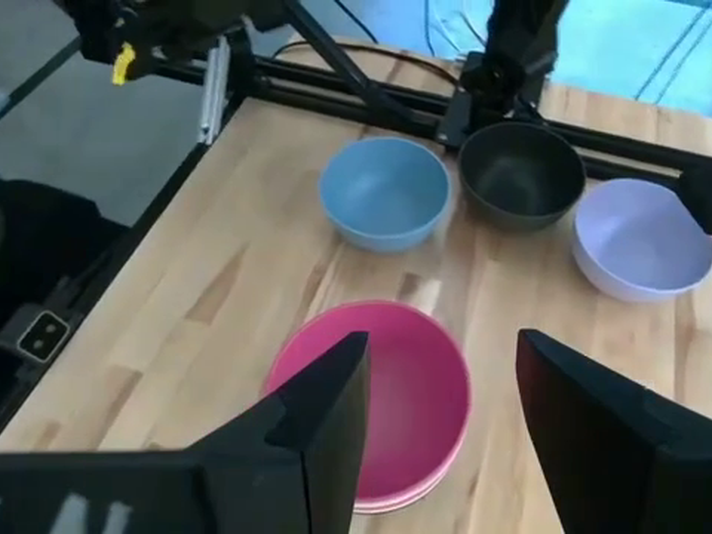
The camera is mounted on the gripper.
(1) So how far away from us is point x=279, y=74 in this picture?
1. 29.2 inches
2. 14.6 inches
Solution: 1
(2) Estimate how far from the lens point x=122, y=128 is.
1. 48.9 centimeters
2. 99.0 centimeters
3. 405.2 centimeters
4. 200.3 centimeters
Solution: 4
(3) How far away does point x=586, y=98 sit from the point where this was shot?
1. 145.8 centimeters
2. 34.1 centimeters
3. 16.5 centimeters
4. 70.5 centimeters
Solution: 4
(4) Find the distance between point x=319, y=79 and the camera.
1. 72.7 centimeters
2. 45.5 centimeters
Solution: 1
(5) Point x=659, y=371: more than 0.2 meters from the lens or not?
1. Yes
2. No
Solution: 1
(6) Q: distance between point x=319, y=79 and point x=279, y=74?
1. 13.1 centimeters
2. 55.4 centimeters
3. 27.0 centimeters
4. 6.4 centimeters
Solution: 4
